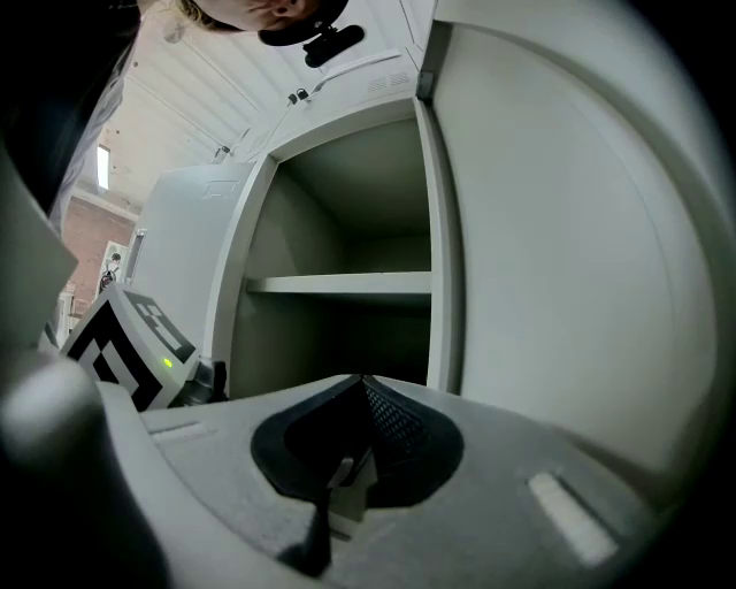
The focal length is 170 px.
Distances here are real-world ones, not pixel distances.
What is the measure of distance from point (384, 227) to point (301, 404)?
1.632 ft

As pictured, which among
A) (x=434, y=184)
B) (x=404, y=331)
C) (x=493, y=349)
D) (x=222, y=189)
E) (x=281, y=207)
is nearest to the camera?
(x=493, y=349)

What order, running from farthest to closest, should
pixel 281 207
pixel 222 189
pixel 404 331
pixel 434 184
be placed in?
pixel 404 331, pixel 281 207, pixel 222 189, pixel 434 184

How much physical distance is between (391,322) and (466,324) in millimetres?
429

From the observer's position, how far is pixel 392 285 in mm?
161

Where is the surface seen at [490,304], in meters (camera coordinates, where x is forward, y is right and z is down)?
(0.071, 0.057, 0.006)

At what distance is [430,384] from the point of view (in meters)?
0.080

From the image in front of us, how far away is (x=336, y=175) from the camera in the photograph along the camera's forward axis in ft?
0.979

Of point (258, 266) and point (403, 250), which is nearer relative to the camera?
point (258, 266)

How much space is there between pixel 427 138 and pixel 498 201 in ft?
0.309

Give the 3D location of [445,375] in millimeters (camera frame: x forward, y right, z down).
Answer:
(78, 39, 42)

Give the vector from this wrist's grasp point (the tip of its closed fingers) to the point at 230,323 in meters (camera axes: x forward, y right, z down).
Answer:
(0.083, -0.170, -0.011)

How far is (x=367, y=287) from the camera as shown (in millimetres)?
170

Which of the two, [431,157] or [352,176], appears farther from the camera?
[352,176]

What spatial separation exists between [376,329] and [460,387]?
44.4 centimetres

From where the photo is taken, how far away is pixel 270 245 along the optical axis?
282 millimetres

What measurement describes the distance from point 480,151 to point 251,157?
1.303ft

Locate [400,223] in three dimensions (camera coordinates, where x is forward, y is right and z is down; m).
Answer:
(0.467, 0.095, -0.191)

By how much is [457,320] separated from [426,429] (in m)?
0.056

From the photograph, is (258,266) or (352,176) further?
(352,176)

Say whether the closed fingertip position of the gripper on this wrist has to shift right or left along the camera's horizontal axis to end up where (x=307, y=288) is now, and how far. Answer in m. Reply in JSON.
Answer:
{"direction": "left", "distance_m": 0.063}

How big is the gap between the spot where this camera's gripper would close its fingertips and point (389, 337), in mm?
409

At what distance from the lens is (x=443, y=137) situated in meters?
0.111

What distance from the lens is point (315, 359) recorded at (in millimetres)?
405

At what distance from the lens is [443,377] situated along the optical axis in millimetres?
77

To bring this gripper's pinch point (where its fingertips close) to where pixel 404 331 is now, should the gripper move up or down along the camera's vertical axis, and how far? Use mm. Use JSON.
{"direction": "down", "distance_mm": 64}

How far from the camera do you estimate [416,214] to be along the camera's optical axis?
41.7 cm
